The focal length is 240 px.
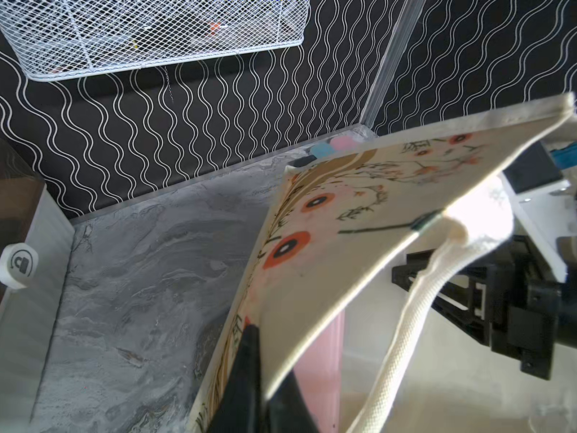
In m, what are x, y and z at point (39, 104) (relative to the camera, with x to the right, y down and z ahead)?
(-0.404, -0.169, 0.346)

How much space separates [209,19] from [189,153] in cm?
31.1

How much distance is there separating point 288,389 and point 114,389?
41.5cm

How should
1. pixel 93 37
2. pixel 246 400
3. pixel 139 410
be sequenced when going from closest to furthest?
pixel 246 400 → pixel 93 37 → pixel 139 410

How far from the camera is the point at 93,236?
45.7cm

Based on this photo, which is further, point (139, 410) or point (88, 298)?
point (88, 298)

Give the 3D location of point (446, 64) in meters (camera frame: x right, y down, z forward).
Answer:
(0.401, -0.366, 0.646)

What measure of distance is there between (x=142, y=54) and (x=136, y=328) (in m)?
0.382

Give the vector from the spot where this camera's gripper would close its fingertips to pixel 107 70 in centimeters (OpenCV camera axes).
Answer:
(-20.9, -21.1, 16.7)

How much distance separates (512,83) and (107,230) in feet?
2.995

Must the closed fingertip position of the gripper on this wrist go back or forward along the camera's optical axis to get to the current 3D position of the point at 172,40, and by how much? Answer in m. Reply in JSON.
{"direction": "forward", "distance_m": 0.191}

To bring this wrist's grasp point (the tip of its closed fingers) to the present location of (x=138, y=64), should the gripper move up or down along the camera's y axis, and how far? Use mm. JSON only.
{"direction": "up", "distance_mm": 226}

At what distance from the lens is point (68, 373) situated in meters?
0.333

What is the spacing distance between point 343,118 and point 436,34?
0.295 m

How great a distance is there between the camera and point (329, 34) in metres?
0.581

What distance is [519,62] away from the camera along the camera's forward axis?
0.539m

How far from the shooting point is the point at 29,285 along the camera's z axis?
0.949 feet

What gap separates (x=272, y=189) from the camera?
0.608m

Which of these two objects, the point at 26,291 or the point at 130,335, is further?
the point at 130,335

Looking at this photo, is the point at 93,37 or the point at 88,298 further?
the point at 88,298

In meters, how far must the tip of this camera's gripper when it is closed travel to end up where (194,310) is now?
0.369

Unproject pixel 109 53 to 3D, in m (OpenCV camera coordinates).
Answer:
(-0.212, -0.180, 0.258)

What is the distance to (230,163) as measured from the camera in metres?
0.660

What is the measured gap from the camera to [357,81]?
2.443 ft

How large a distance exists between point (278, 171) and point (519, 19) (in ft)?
1.868

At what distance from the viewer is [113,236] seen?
1.525ft

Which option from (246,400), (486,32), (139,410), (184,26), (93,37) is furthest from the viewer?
(486,32)
